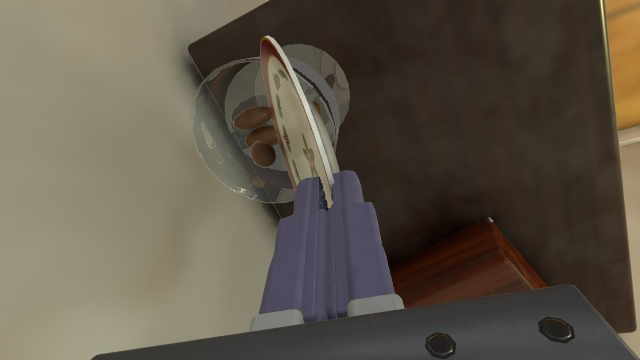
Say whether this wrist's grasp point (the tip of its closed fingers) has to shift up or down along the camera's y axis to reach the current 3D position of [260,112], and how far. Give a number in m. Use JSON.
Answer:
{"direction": "up", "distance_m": 0.071}

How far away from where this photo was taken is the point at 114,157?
285 mm

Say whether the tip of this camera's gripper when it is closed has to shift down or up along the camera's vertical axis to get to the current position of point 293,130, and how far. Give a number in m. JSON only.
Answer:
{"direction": "up", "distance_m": 0.043}

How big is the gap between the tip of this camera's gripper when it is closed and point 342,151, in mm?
255

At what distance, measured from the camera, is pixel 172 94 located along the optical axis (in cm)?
37.0

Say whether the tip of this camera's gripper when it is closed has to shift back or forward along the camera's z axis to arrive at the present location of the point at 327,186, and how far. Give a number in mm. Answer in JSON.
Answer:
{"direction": "forward", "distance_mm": 31}

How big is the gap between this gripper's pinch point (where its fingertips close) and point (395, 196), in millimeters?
278

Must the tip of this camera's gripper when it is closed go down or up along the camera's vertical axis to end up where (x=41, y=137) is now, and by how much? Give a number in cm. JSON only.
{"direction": "up", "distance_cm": 3.9}

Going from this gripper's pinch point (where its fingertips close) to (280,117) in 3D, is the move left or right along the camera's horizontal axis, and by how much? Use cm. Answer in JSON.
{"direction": "left", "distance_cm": 3.4}

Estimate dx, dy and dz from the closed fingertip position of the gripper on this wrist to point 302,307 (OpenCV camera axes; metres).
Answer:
(-0.010, 0.021, -0.070)

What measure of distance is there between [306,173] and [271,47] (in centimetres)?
9.5

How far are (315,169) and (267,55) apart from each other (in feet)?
0.230

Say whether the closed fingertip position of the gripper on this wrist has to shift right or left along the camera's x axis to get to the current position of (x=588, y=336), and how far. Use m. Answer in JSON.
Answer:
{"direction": "right", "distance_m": 0.035}

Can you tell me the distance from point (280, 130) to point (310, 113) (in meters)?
0.123

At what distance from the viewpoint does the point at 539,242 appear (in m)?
0.408

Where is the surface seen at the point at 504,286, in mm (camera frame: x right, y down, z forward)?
(185, 107, 344)

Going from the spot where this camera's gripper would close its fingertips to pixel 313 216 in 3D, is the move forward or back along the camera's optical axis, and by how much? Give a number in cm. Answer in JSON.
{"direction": "back", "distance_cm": 3.4}

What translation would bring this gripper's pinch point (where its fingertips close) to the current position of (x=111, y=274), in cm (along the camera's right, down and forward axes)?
(-16.1, 6.1, 10.2)

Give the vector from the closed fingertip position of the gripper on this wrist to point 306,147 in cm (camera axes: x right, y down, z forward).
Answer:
(-1.4, -2.9, 5.4)

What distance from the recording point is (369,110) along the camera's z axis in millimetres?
374
